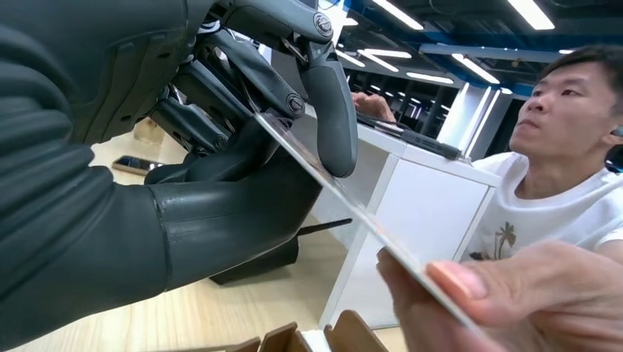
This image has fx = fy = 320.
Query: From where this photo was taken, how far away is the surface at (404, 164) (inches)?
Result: Roughly 13.1 inches from the viewpoint.
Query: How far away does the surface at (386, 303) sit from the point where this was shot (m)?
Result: Maybe 0.408 meters.
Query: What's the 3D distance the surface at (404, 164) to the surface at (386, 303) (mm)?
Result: The distance is about 192 millimeters.
